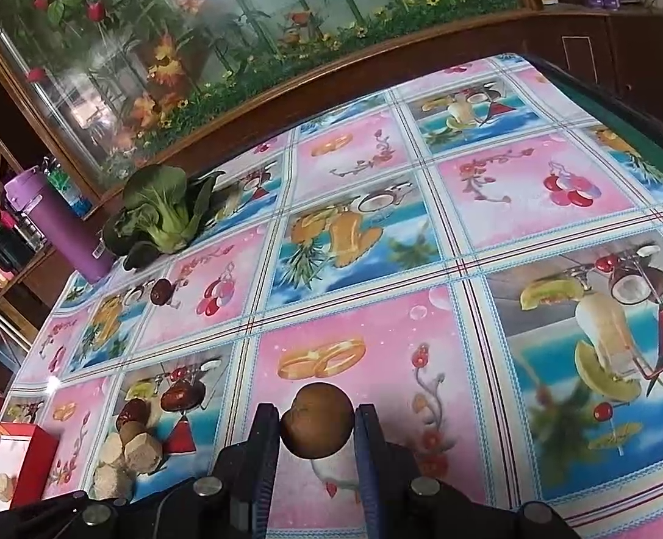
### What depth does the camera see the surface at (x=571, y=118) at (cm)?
28.8

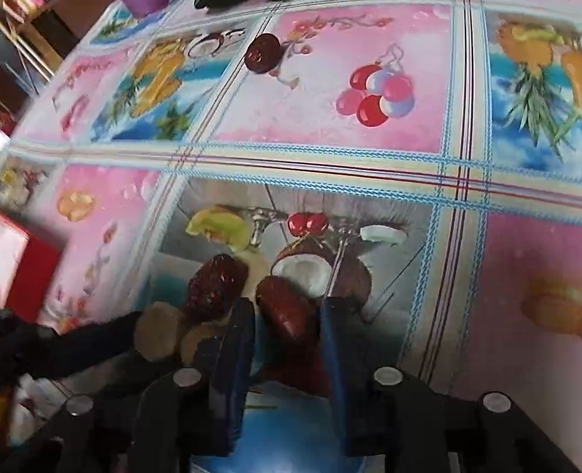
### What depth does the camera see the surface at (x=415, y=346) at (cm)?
11.5

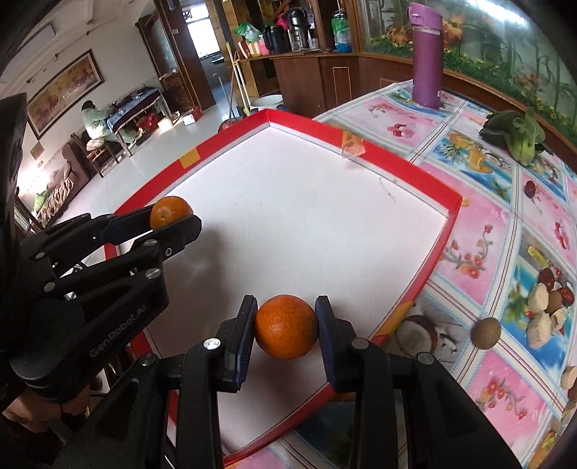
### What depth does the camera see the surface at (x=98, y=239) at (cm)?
10.9

